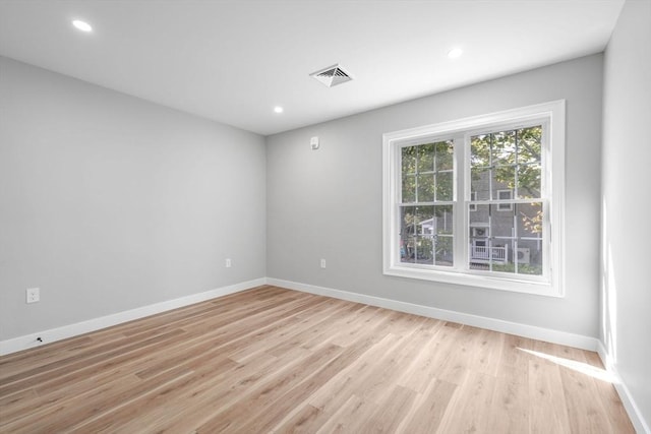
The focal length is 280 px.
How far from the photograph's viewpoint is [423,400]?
1819mm

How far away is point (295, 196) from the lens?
4578mm

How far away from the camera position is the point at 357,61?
2.60 metres

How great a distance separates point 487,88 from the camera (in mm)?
2951

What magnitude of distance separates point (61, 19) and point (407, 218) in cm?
366

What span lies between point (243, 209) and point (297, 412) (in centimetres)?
336

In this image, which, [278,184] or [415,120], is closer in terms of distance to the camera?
[415,120]

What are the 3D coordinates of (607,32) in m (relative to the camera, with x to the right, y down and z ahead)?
(2.15, -1.41, 2.16)

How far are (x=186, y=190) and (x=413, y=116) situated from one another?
3.09 metres

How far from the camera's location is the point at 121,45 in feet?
7.63

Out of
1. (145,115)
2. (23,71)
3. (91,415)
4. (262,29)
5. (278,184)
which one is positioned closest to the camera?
(91,415)

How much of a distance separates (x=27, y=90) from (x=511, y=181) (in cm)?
473

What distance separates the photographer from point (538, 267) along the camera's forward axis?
9.19 feet

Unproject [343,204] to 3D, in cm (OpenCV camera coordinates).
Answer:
(25, -17, 405)

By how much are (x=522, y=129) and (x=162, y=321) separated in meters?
4.41

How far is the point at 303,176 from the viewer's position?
4.47m

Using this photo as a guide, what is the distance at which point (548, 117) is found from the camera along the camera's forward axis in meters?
2.70

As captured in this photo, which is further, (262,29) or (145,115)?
(145,115)

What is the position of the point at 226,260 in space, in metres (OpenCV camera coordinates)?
(-1.51, 0.66, 4.30)

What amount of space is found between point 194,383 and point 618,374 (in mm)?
2887

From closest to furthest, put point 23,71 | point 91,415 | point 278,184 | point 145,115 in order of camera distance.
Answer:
point 91,415 → point 23,71 → point 145,115 → point 278,184

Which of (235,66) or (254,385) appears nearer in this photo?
(254,385)

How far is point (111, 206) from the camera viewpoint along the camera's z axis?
3105mm
